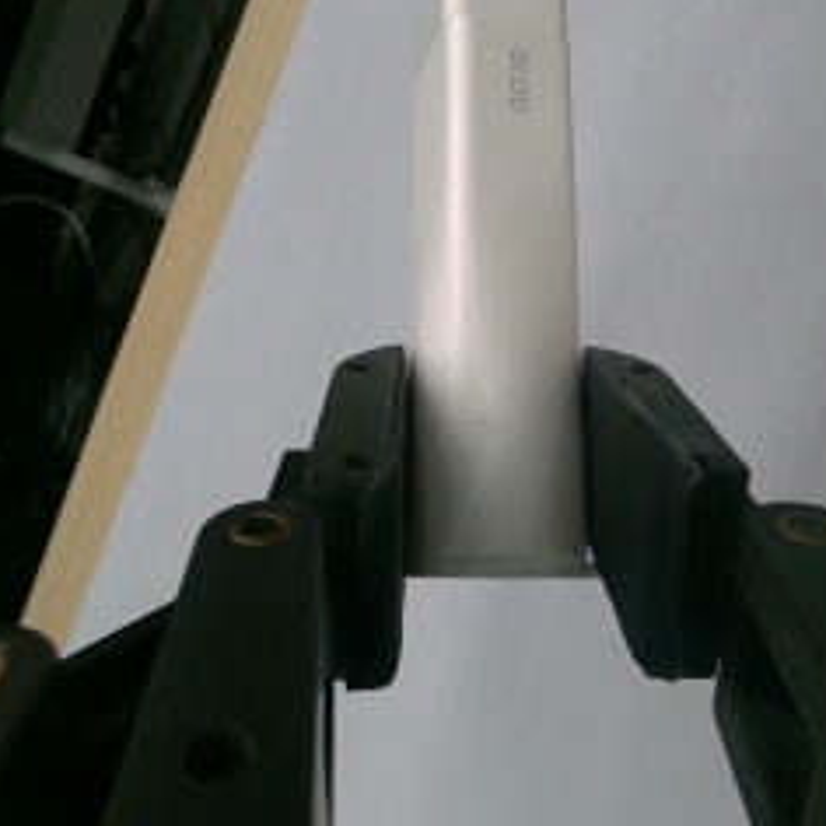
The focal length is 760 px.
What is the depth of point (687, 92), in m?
0.244
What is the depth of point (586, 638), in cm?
23.4
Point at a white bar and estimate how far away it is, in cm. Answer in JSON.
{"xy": [498, 435], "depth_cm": 8.6}
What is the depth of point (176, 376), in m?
0.402
